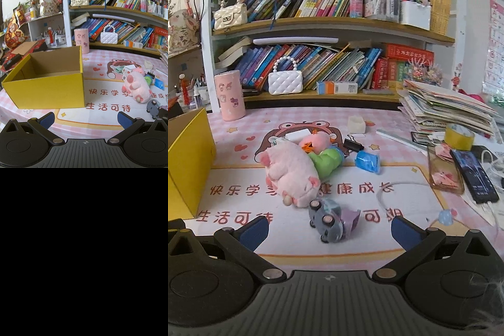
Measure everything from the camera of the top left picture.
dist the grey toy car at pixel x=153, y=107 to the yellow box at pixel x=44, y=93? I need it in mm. 318 mm
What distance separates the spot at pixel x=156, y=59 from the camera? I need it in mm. 583 mm
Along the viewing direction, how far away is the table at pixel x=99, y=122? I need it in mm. 246 mm
